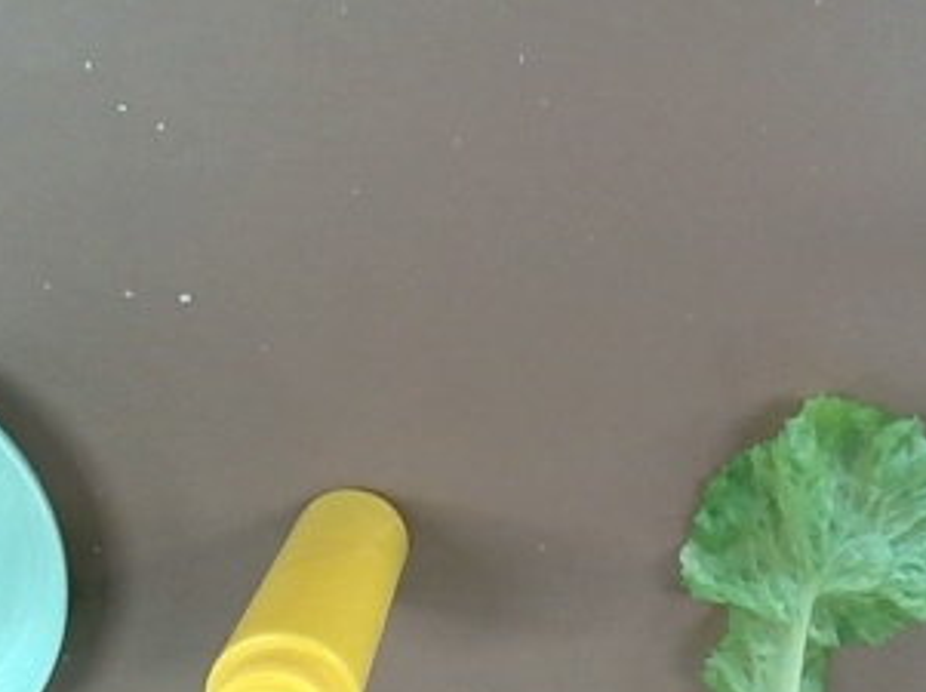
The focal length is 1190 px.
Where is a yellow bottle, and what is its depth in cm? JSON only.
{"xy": [284, 684], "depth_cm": 35.2}
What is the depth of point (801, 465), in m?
0.471
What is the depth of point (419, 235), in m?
0.468
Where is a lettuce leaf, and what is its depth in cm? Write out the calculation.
Position in the image: (838, 536)
Endpoints: (703, 501), (882, 642)
Size in pixels = √((882 - 703)² + (642 - 501)²) = 228 px
Real size ≈ 9.8 cm
Distance = focal length × real size / size in pixels = 1190 × 9.8 / 228 = 51.1 cm
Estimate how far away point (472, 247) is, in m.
0.469
